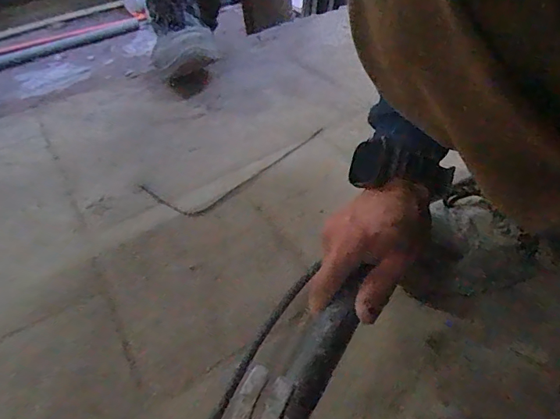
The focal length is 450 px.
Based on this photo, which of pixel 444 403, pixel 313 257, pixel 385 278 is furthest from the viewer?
pixel 313 257

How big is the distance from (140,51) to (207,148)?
1.347 m

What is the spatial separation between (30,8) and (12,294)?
6.043 ft

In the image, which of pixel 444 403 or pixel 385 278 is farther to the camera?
pixel 444 403

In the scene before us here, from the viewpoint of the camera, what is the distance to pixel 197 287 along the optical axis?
484mm

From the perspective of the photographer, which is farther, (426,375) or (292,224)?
(292,224)

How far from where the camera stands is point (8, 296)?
488 millimetres

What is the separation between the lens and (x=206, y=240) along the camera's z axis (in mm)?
528

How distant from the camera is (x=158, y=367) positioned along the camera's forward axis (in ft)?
1.391

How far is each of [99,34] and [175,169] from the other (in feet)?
5.212

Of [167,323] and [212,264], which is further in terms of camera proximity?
[212,264]

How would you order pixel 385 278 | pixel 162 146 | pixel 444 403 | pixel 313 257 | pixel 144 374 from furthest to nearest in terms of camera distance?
pixel 162 146, pixel 313 257, pixel 144 374, pixel 444 403, pixel 385 278

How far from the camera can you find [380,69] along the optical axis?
23.8 centimetres

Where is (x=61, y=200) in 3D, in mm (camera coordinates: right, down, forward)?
(-285, -11, 586)

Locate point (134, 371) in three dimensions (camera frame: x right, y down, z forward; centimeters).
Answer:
(-13.5, 15.0, 42.3)

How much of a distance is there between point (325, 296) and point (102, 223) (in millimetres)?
349

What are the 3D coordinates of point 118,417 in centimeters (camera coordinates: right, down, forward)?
(-14.0, 18.0, 39.6)

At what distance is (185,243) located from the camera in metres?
0.528

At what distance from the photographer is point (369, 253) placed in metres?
0.332

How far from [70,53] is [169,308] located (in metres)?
1.725

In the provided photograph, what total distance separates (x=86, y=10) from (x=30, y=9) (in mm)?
311

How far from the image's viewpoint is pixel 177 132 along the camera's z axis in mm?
679

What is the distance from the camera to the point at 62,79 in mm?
1677
